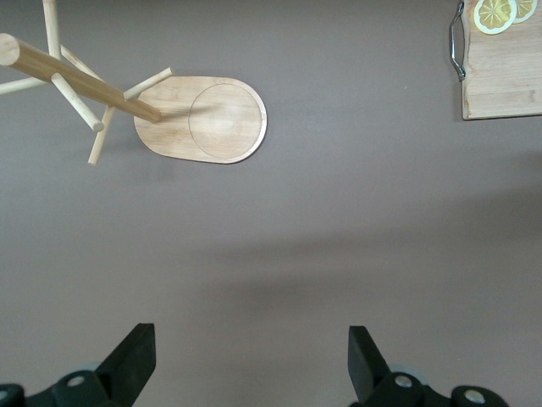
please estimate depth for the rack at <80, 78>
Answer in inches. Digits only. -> 12.9
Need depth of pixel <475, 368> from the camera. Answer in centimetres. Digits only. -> 55.6
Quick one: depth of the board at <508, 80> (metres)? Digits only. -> 0.491
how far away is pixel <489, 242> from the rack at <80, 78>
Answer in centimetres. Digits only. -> 61.5
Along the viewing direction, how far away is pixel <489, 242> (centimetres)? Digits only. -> 53.4
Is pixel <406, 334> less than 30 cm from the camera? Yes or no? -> No
